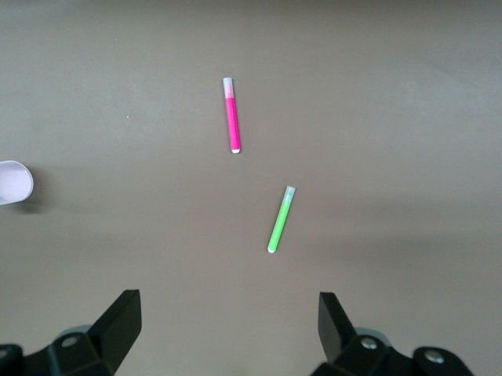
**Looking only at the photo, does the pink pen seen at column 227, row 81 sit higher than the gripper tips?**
yes

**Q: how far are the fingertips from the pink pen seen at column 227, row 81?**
44.7 cm

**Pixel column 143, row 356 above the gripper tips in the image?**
no

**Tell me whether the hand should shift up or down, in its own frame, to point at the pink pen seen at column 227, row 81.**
up

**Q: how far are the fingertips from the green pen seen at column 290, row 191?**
41.2 cm

